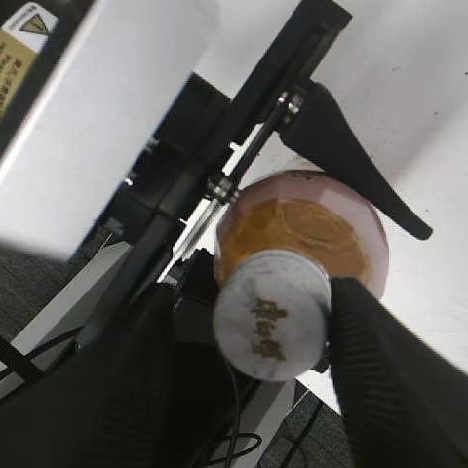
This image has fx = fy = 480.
what sideways move puts the gripper in line with the cap at (271, 327)? I need it in m.
Right: 0.005 m
